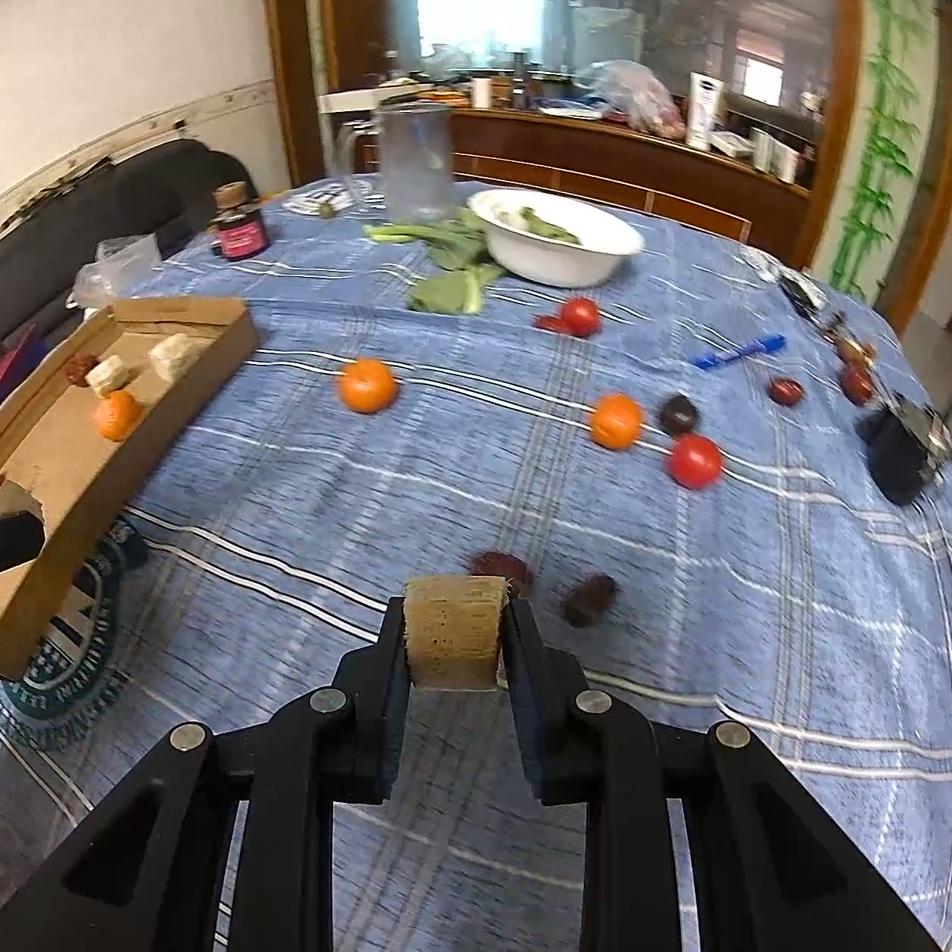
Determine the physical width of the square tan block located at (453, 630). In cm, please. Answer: Best guess: 2.2 cm.
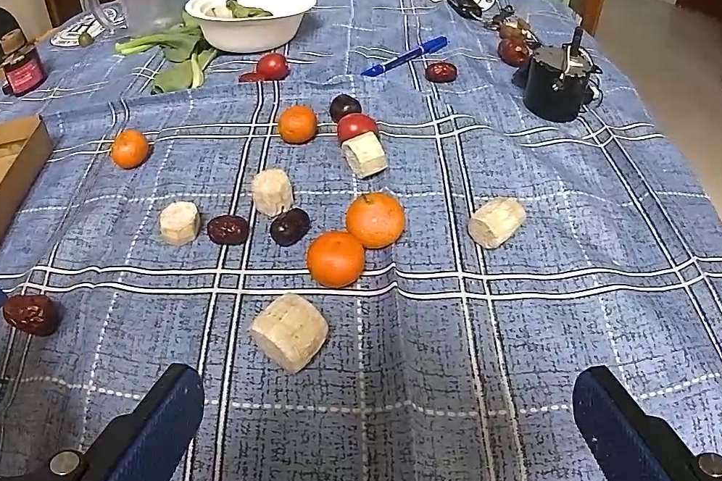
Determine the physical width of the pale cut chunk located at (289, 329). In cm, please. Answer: Best guess: 3.5 cm.
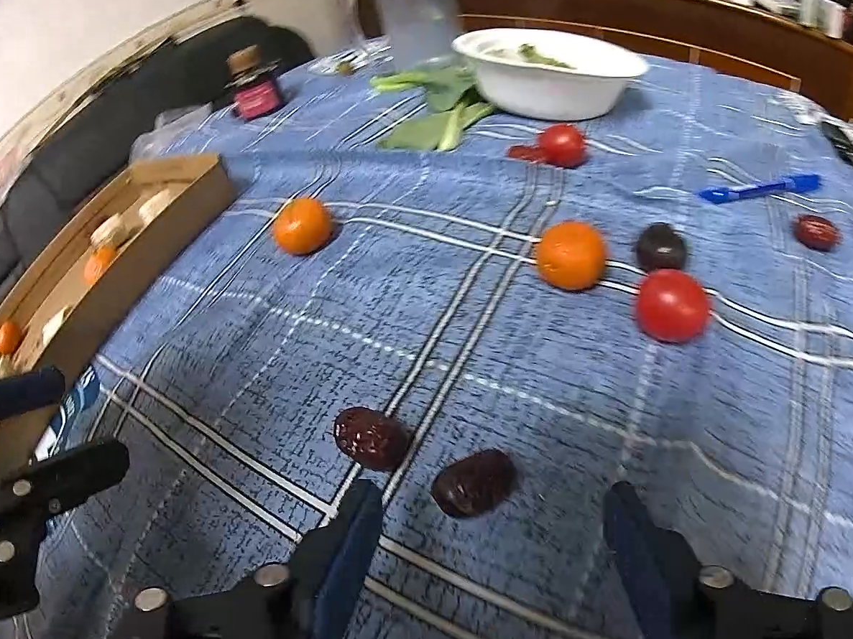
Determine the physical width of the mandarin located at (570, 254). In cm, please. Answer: Best guess: 3.1 cm.
